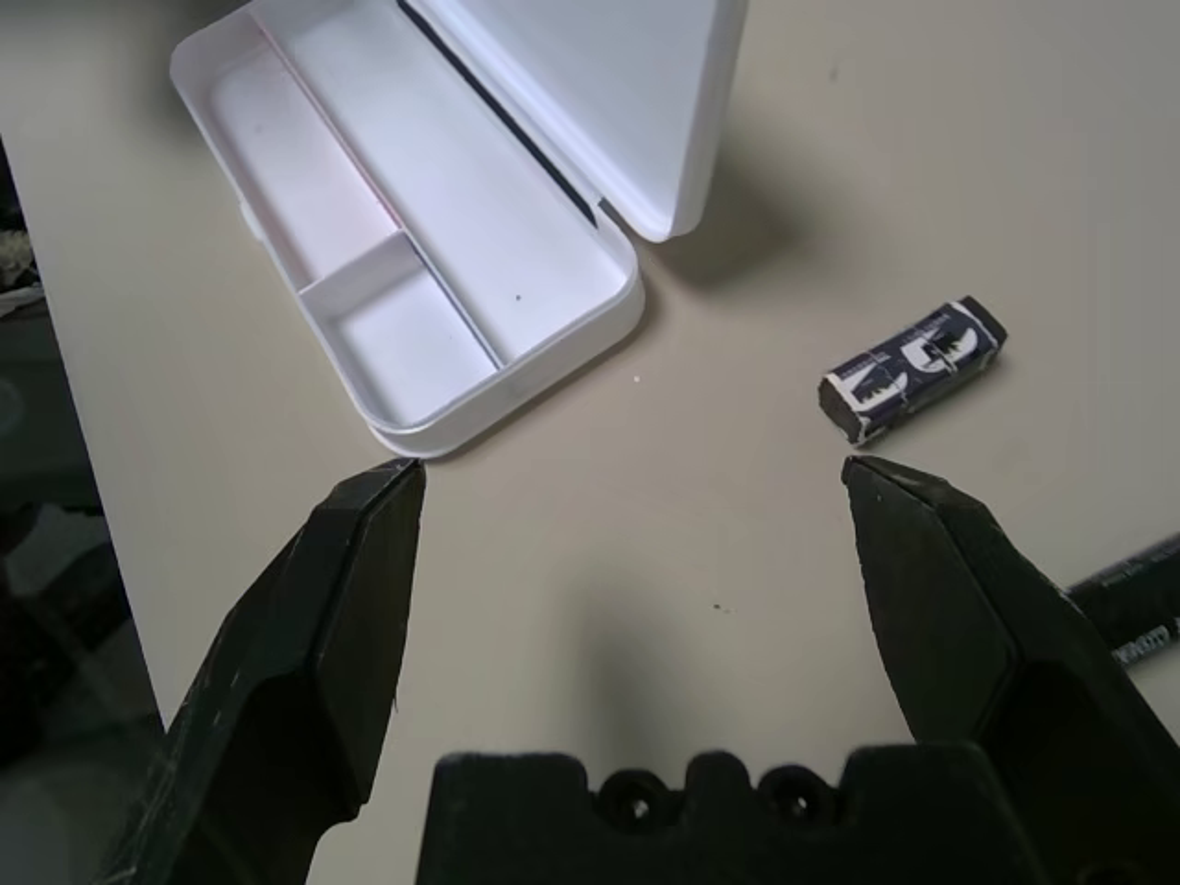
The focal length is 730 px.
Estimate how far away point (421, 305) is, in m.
0.21
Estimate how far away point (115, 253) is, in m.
0.25
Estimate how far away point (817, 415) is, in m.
0.18
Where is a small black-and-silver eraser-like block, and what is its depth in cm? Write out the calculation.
Location: (913, 371)
Opposite edges: (829, 419), (993, 318)
Size in the image = sqrt((993 - 829)**2 + (419 - 318)**2) = 193 px
Actual size ~ 4.6 cm
Depth = focal length * actual size / size in the image = 730 * 4.6 / 193 = 17.4 cm
